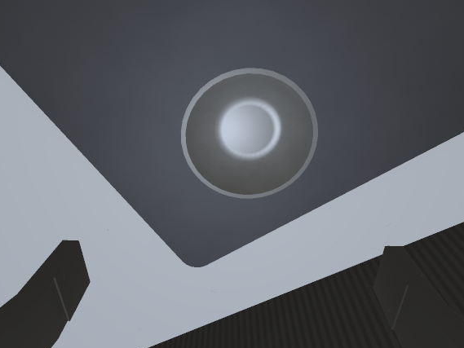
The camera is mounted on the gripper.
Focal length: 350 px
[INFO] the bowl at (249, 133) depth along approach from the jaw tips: 138 mm.
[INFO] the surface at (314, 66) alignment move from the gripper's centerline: 49 mm right / 39 mm up.
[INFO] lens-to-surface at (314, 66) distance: 222 mm.
